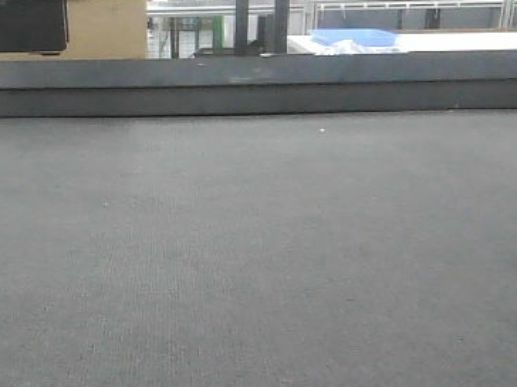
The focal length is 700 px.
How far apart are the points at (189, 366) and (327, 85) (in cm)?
72.7
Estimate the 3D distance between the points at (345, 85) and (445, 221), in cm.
46.9
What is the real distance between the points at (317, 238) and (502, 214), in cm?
16.9
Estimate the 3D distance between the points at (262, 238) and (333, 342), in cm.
17.3
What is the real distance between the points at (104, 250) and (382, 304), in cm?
21.5
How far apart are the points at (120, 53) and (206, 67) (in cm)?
13.6
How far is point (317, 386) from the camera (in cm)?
35.0
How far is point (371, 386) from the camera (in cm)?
34.9
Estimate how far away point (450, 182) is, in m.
0.67
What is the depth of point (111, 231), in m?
0.57
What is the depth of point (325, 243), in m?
0.54
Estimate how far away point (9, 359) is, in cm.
37.8
